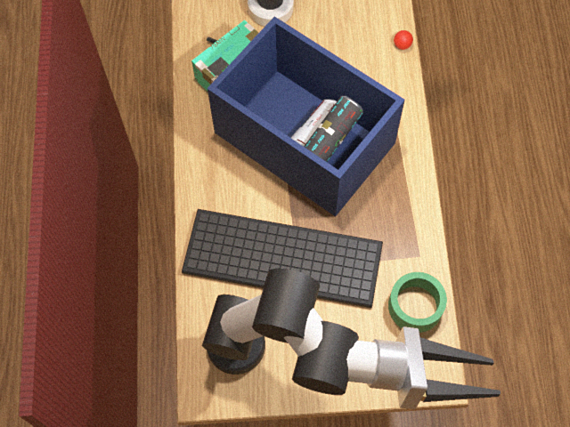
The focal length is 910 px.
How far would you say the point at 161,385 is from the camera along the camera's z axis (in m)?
2.477

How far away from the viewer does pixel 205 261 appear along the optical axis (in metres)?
1.691

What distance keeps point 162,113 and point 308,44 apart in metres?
1.197

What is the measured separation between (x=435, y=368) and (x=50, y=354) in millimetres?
673

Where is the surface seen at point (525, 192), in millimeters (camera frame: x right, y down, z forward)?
(715, -62, 2698)

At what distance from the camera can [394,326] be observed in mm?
1653

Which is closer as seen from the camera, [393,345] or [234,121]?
[393,345]

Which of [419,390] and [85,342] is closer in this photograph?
[419,390]

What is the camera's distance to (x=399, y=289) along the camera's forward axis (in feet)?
5.371

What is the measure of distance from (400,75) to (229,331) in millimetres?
699

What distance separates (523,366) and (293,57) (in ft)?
3.940

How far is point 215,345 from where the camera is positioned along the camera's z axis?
4.895ft

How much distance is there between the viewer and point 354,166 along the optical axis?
1.628 meters

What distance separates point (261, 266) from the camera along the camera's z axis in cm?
168.3

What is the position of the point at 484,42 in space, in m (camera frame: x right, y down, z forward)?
(0.640, -0.549, 2.909)

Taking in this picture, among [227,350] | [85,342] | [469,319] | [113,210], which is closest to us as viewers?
[227,350]

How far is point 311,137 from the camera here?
168.7 cm
